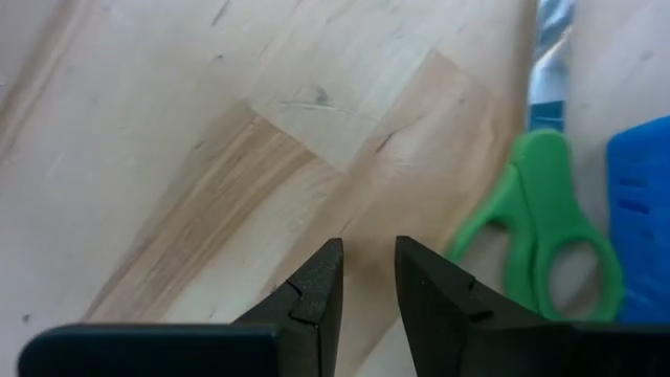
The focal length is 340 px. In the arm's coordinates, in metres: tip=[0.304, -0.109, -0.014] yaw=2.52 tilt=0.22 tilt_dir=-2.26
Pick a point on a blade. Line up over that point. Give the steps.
Blade: at (550, 71)
Where the gripper would land: (368, 248)
Gap right in the image ≈ 0.056 m
Gap up in the image ≈ 0.057 m
Image right, in the arm's axes = (cos(yaw), sin(yaw)) = (cos(2.52), sin(2.52)) = (-0.813, 0.582)
Image up, in the arm's axes = (-sin(yaw), cos(yaw)) = (-0.582, -0.813)
Move = gap right × image right + gap up × image up = 0.056 × (-0.813, 0.582) + 0.057 × (-0.582, -0.813) = (-0.079, -0.014) m
New position = tip + move = (0.304, -0.109) + (-0.079, -0.014) = (0.225, -0.123) m
Distance to move = √((-0.079)² + (-0.014)²) = 0.080 m
Already lined up (within 0.02 m)? 0.080 ≥ 0.02, so no
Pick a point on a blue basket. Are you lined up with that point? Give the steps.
Blue basket: at (639, 148)
Where the gripper would land: (368, 248)
Gap right in the image ≈ 0.073 m
Gap up in the image ≈ 0.034 m
Image right, in the arm's axes = (cos(yaw), sin(yaw)) = (cos(2.52), sin(2.52)) = (-0.813, 0.582)
Image up, in the arm's axes = (-sin(yaw), cos(yaw)) = (-0.582, -0.813)
Move = gap right × image right + gap up × image up = 0.073 × (-0.813, 0.582) + 0.034 × (-0.582, -0.813) = (-0.079, 0.015) m
New position = tip + move = (0.304, -0.109) + (-0.079, 0.015) = (0.225, -0.094) m
Distance to move = √((-0.079)² + 0.015²) = 0.080 m
Lined up (within 0.02 m)? 0.080 ≥ 0.02, so no
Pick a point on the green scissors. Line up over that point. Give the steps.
Green scissors: at (531, 204)
Where the gripper would land: (368, 248)
Gap right in the image ≈ 0.050 m
Gap up in the image ≈ 0.016 m
Image right, in the arm's axes = (cos(yaw), sin(yaw)) = (cos(2.52), sin(2.52)) = (-0.813, 0.582)
Image up, in the arm's axes = (-sin(yaw), cos(yaw)) = (-0.582, -0.813)
Move = gap right × image right + gap up × image up = 0.050 × (-0.813, 0.582) + 0.016 × (-0.582, -0.813) = (-0.050, 0.016) m
New position = tip + move = (0.304, -0.109) + (-0.050, 0.016) = (0.254, -0.093) m
Distance to move = √((-0.050)² + 0.016²) = 0.052 m
Already lined up (within 0.02 m)? 0.052 ≥ 0.02, so no
